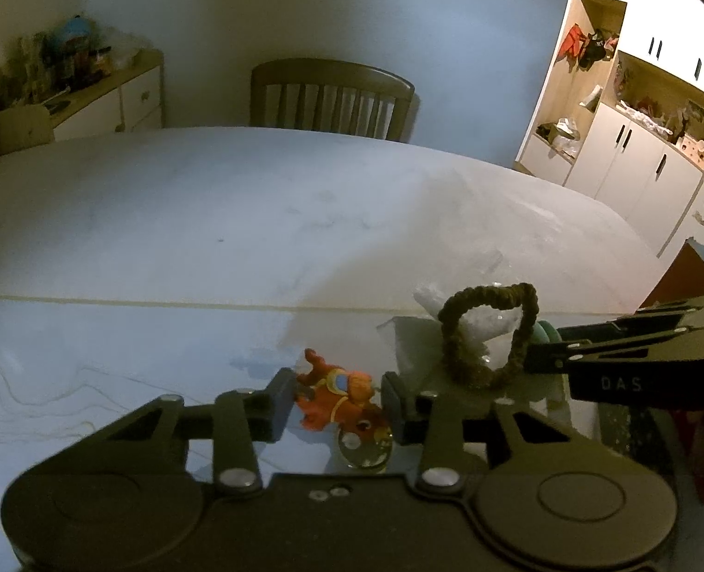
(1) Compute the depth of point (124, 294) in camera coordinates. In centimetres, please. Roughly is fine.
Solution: About 18 cm
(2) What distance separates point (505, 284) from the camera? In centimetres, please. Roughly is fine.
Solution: About 25 cm
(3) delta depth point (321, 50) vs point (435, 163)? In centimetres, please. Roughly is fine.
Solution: About 42 cm
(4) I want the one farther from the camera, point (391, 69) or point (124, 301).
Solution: Point (391, 69)
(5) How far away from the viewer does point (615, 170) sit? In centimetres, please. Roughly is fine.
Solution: About 164 cm
